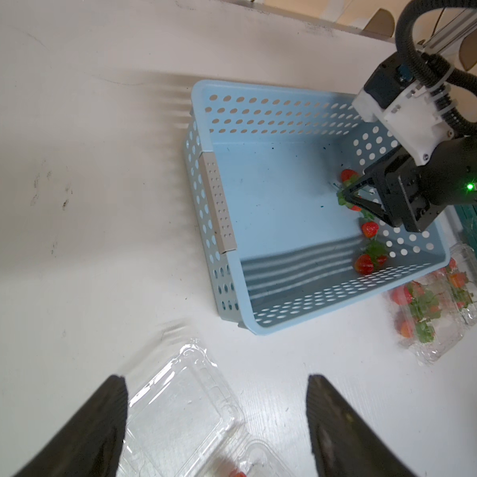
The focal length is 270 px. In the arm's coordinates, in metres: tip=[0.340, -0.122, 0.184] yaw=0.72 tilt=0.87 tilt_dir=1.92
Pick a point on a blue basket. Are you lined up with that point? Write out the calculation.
Blue basket: pixel (283, 138)
Spot straight below the gripper: (143, 353)
Offset right in the picture ≈ 0.161 m
Offset up in the picture ≈ 0.251 m
Picture right, in the arm's axes = (cos(yaw), sin(yaw)) = (cos(0.72), sin(0.72)) = (0.752, 0.659)
Picture up, in the arm's axes = (-sin(yaw), cos(yaw)) = (-0.659, 0.752)
Move = offset right * picture right + offset up * picture up = 0.161 * (0.752, 0.659) + 0.251 * (-0.659, 0.752) = (-0.044, 0.295) m
Goal = tip + move = (0.340, -0.122) + (-0.044, 0.295) = (0.296, 0.173) m
Distance to move = sqrt((-0.044)^2 + 0.295^2) = 0.298 m
Lined up (within 0.02 m)? 0.298 >= 0.02, so no
